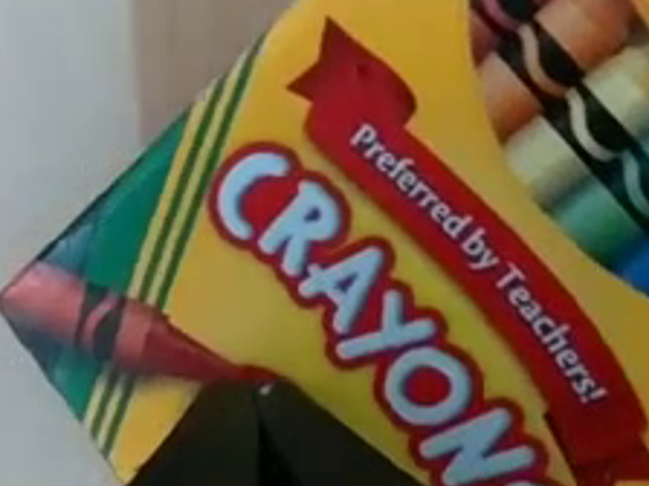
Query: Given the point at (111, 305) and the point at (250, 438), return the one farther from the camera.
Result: Of the pair the point at (111, 305) and the point at (250, 438), the one farther out is the point at (111, 305).
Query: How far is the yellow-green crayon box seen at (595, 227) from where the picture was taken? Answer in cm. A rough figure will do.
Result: Measured from the camera, the yellow-green crayon box seen at (595, 227) is 10 centimetres away.
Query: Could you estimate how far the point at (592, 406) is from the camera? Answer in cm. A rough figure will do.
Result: Along the camera's viewing axis, the point at (592, 406) is 10 centimetres out.
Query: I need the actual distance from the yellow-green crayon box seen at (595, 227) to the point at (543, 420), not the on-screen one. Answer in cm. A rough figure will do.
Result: The straight-line distance between the yellow-green crayon box seen at (595, 227) and the point at (543, 420) is 2 centimetres.
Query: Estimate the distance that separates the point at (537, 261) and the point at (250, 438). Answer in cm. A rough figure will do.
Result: The Euclidean distance from the point at (537, 261) to the point at (250, 438) measures 3 centimetres.
